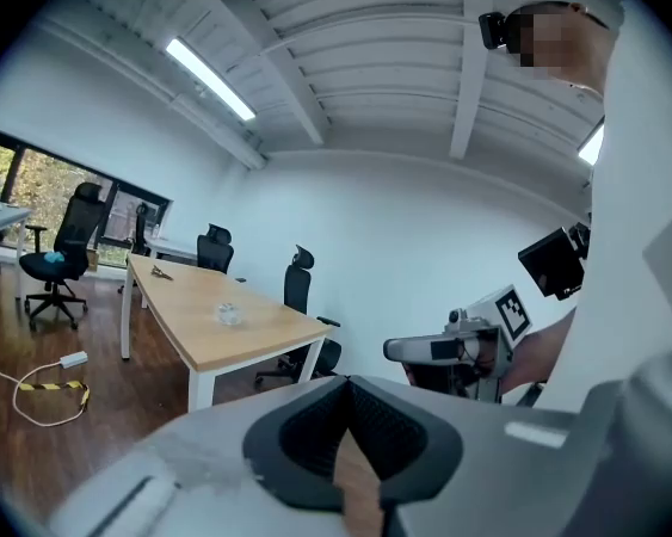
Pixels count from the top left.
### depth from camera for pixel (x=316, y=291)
191.0 cm

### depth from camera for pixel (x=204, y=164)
237.5 cm

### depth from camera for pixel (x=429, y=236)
160.5 cm

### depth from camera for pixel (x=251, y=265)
231.9 cm

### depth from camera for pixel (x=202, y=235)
172.3 cm

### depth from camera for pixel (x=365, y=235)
182.7 cm

